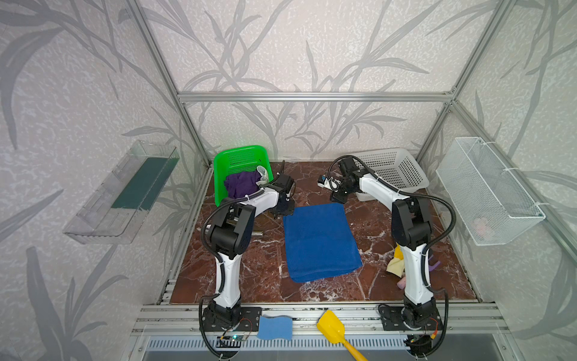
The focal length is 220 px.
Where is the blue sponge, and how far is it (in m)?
(275, 327), 0.710 m
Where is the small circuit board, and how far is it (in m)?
(235, 341), 0.725 m
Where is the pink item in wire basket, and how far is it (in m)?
(479, 226), 0.749 m
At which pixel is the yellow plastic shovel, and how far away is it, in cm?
(331, 325), 72.8 cm
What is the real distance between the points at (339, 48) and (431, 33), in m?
0.335
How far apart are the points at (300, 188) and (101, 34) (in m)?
0.876
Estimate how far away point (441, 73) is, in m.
0.917
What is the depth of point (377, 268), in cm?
86.7
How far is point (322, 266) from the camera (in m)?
0.861
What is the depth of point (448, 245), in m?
0.935
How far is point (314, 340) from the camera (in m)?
0.717
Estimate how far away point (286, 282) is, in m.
0.835
